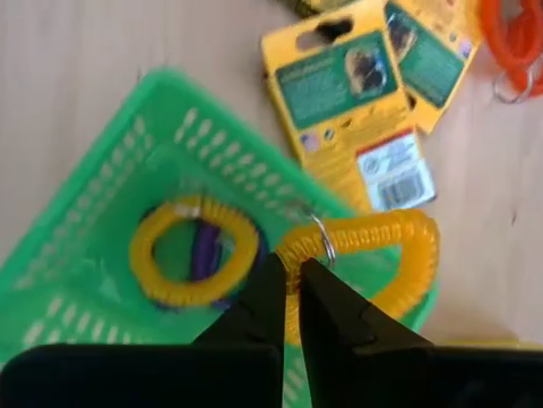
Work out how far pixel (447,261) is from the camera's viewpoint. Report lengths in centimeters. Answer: 26.0
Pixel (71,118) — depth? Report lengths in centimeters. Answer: 18.1
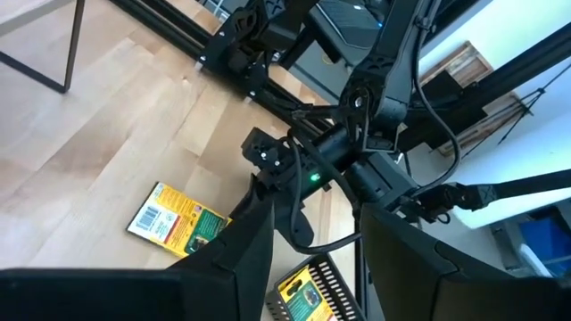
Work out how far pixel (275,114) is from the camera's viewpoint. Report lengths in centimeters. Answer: 65.1
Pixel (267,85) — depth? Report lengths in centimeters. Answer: 65.9
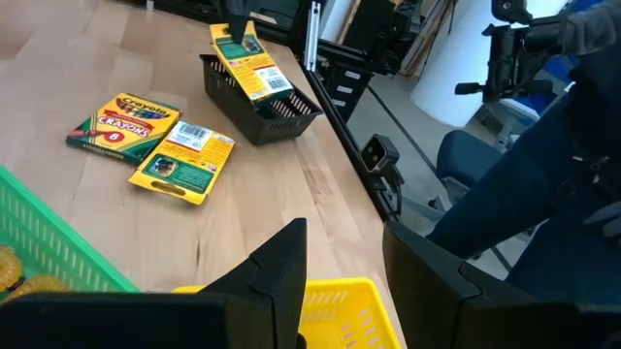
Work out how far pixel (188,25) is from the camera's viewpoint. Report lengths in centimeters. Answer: 65.4
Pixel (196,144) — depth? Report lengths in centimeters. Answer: 37.1
